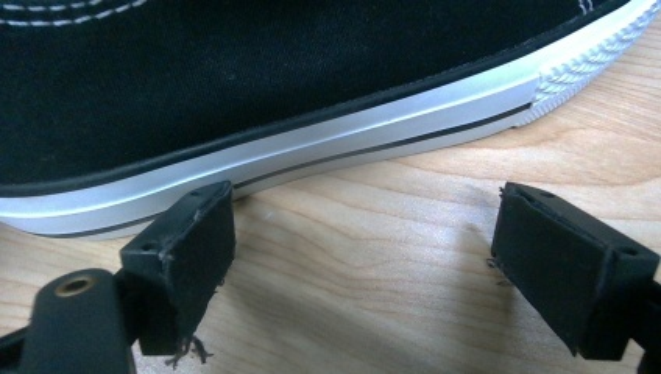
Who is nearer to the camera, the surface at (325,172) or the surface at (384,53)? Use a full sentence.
Depth-wise, of the surface at (325,172) and the surface at (384,53), the nearer is the surface at (384,53).
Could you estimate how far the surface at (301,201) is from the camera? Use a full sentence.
Looking through the camera, the surface at (301,201) is about 109 mm away.
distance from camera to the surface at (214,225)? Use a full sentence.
Measured from the camera, the surface at (214,225) is 74 mm away.
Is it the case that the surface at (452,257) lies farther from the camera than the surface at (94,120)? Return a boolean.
true
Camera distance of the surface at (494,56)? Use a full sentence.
The range from the camera to the surface at (494,56) is 93 mm.
